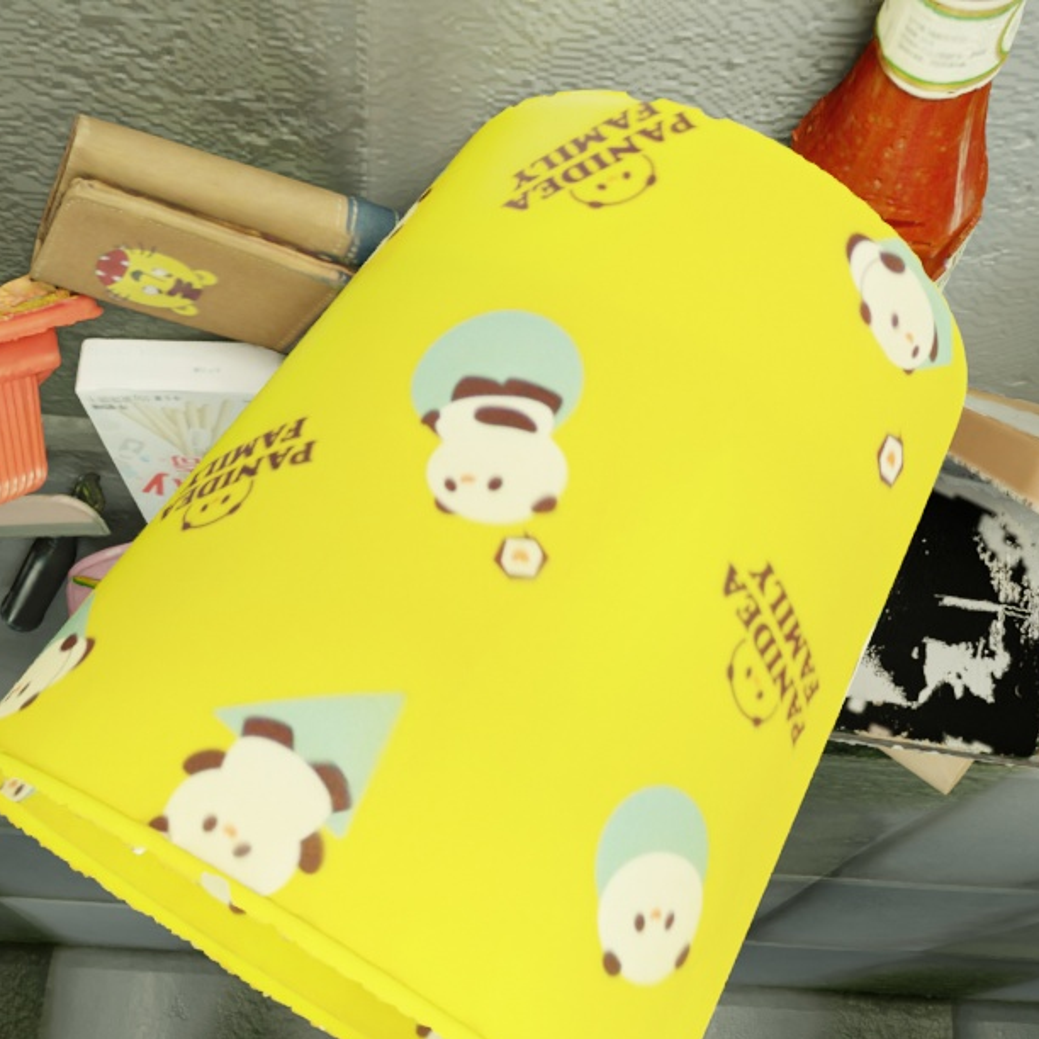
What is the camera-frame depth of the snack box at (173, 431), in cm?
69.9
